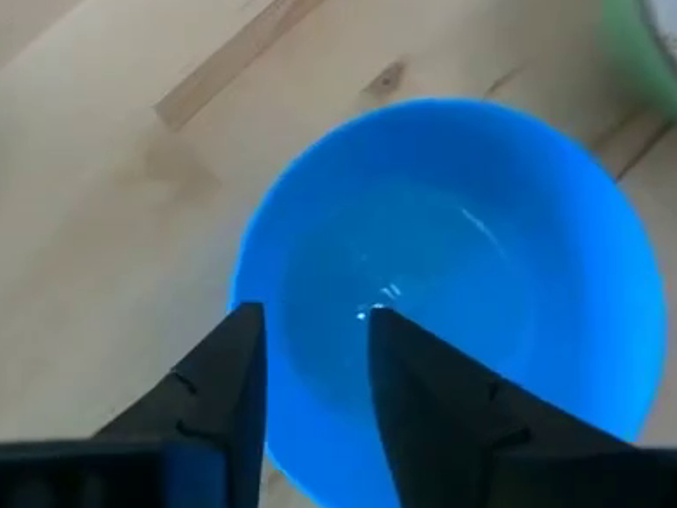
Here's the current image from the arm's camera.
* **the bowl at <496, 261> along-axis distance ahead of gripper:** 8 centimeters
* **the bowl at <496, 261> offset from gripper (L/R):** right by 7 centimeters
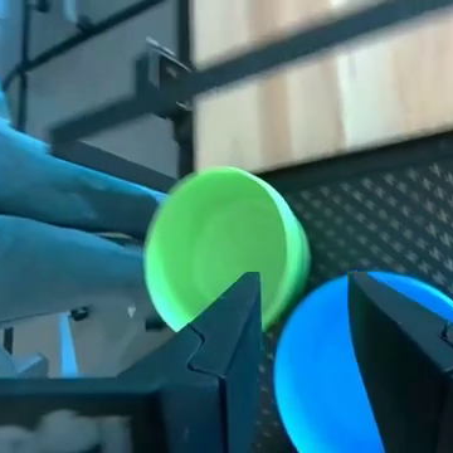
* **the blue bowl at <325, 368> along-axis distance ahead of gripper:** 12 centimeters
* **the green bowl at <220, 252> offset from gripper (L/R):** left by 5 centimeters
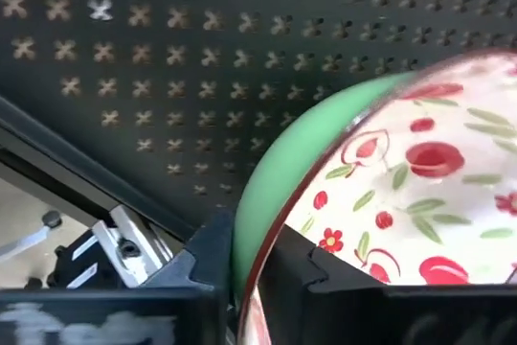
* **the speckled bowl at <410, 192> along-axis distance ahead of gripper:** 2 centimeters
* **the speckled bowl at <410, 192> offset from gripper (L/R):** right by 7 centimeters
